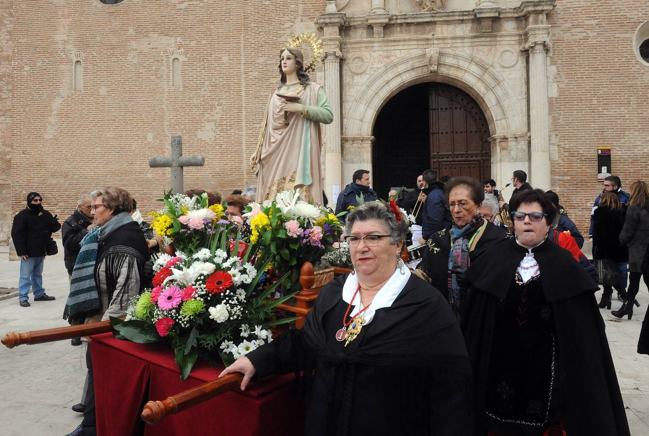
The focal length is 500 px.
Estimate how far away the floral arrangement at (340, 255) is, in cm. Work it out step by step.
Opposite edges: (340, 242), (340, 267)
Actual span ≈ 19.7 cm
Apparent span = 267 - 242 = 25 px
Distance = focal length · actual span / apparent span = 500 · 19.7 / 25 = 394.0 cm
